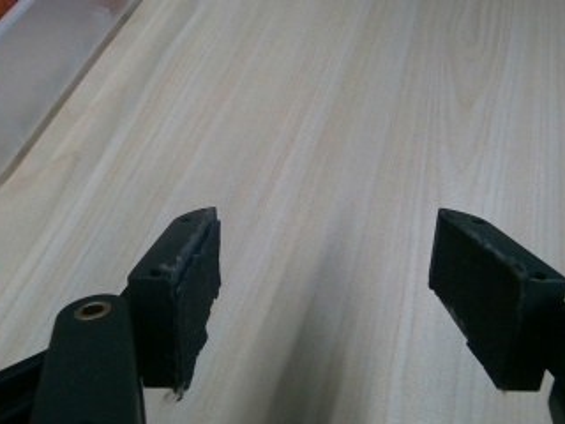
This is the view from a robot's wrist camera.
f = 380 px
Input: In this picture, how far from the camera is pixel [152, 371]?
Output: 7.1 centimeters, roughly.
Input: What depth would a depth sensor at the camera report for pixel [263, 364]?
Output: 13.5 centimeters or so.
Input: What distance separates pixel [329, 393] from the camera?
Output: About 13.2 centimeters.
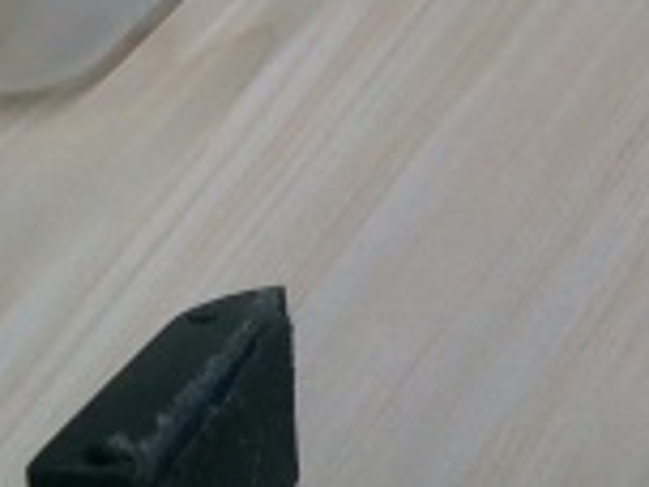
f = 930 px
Input: In this picture, how far from the camera is pixel [505, 155]?
Output: 18.6 centimeters, roughly.
Input: What depth would a depth sensor at the camera report for pixel [44, 266]?
Output: 19.1 centimeters or so.
Input: What distance separates pixel [565, 168] from the camera?
Output: About 18.2 centimeters.
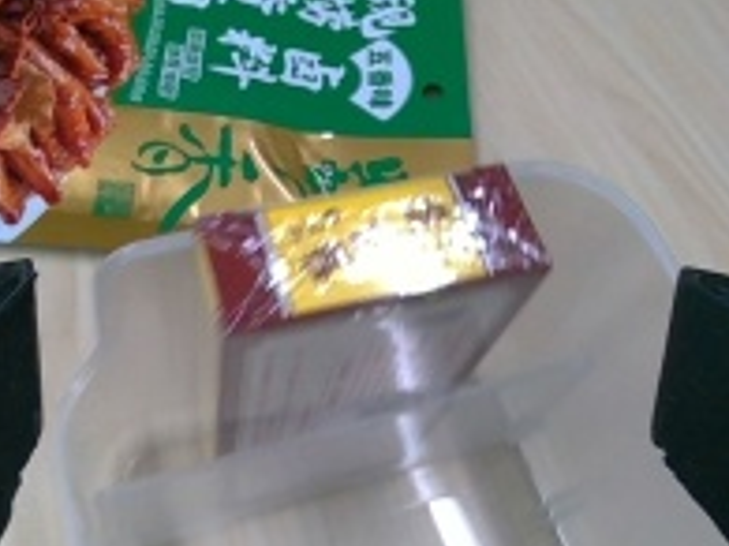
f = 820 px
Input: In this picture, how far from the camera is pixel [446, 185]?
Output: 15.1 centimeters, roughly.
Input: What depth would a depth sensor at the camera report for pixel [20, 24]?
Output: 29.8 centimeters or so.
Input: What distance separates pixel [5, 185] from the camera?
Output: About 26.7 centimeters.
